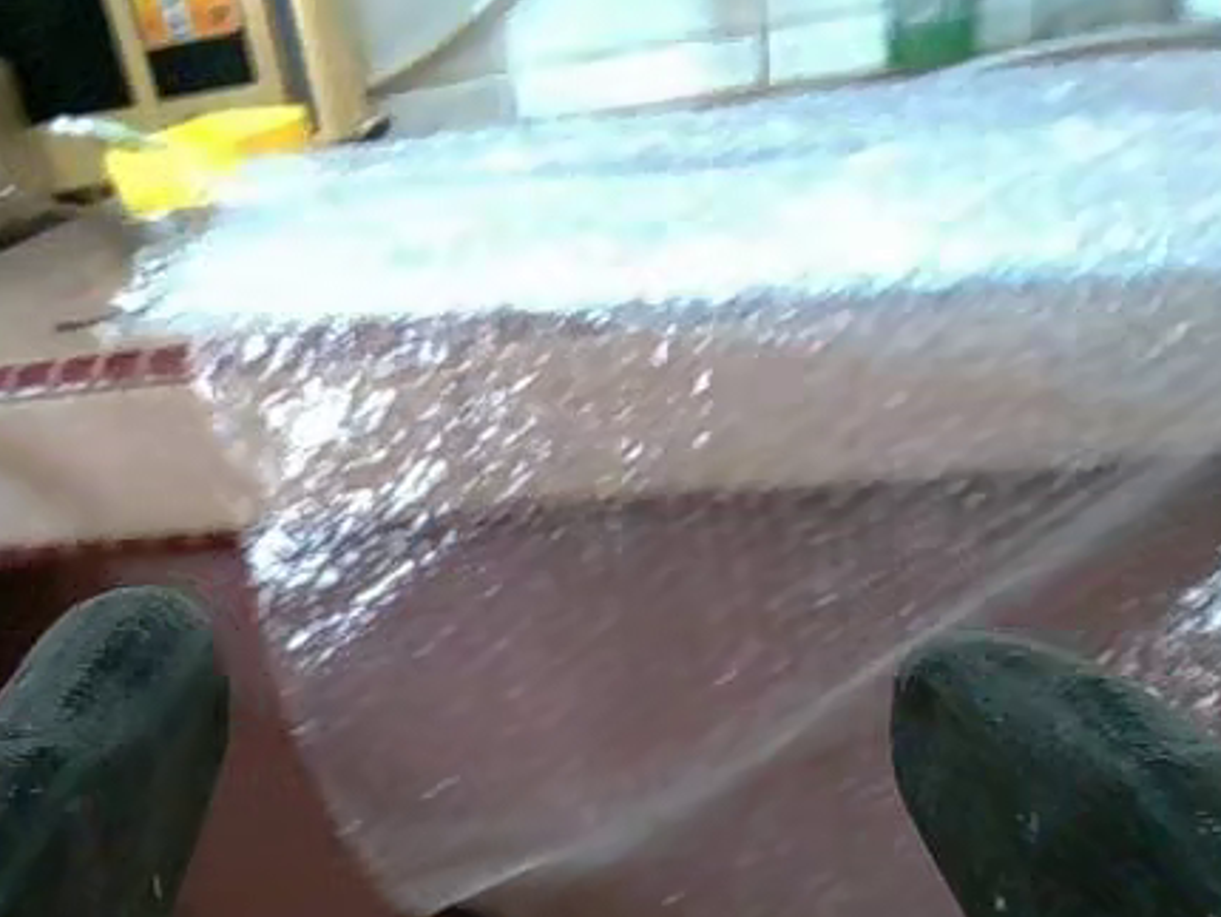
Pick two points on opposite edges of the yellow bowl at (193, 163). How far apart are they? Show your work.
Real span ~ 10.5 cm
Opposite edges: (117, 192), (306, 122)
Span in the image = sqrt((306 - 117)**2 + (192 - 122)**2) = 202 px
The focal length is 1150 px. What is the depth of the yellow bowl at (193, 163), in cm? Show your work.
Distance from the camera = focal length * real span / span in the image = 1150 * 10.5 / 202 = 59.8 cm
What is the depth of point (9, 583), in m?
0.541
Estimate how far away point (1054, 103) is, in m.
0.420
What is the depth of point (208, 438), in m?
0.445
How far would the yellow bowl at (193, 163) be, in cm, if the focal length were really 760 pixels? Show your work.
Distance from the camera = focal length * real span / span in the image = 760 * 10.5 / 202 = 39.5 cm
